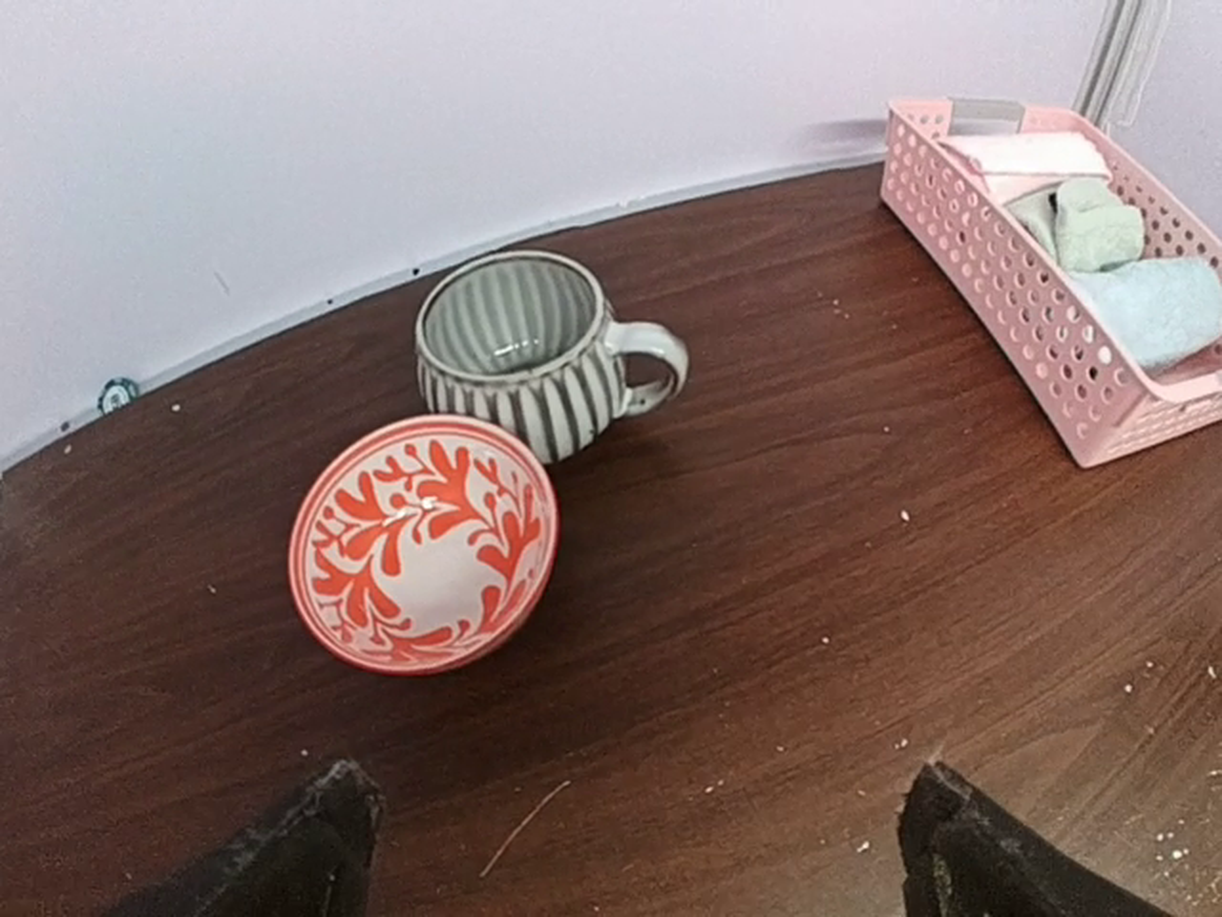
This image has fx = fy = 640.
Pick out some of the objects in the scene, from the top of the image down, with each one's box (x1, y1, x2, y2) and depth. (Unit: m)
- pink plastic basket: [882, 99, 1222, 468], 0.274 m
- white towel: [943, 132, 1111, 178], 0.368 m
- white towel: [981, 174, 1067, 204], 0.363 m
- green towel: [1054, 178, 1144, 271], 0.339 m
- green towel: [1008, 189, 1058, 262], 0.340 m
- gray striped mug: [416, 250, 687, 462], 0.322 m
- light blue towel: [1069, 258, 1222, 371], 0.308 m
- red patterned bowl: [288, 415, 559, 674], 0.290 m

